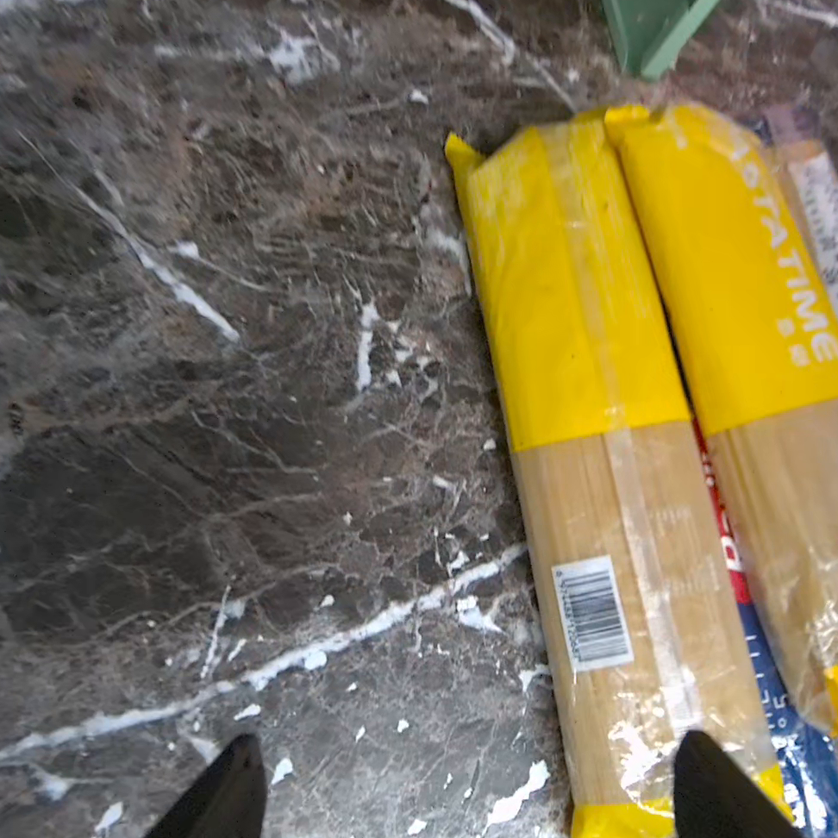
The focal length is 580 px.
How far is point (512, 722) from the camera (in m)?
0.24
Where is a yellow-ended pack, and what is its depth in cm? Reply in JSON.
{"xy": [646, 641], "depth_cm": 22.2}
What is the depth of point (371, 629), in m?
0.23
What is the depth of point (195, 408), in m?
0.23
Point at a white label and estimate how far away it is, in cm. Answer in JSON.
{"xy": [588, 590], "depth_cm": 22.5}
